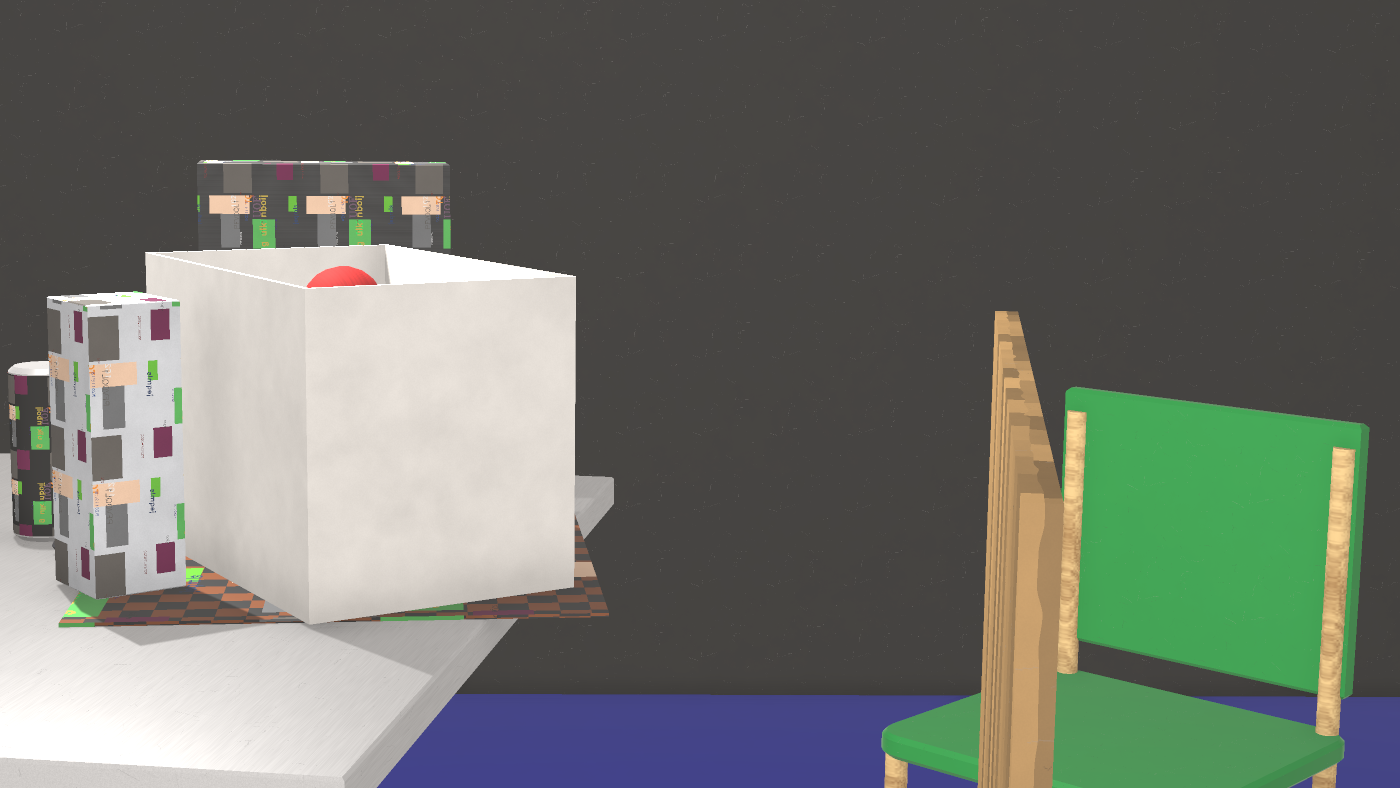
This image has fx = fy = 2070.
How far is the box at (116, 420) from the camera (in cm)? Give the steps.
Real span: about 20.6 cm
Edges: (112, 293), (122, 595)
Apparent span = sqrt((122 - 112)^2 + (595 - 293)^2) = 302 px
Distance from the camera = focal length * real span / apparent span = 2070 * 20.6 / 302 = 141.2 cm
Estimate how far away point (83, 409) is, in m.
1.393
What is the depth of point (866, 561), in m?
4.235
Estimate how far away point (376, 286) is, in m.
1.344
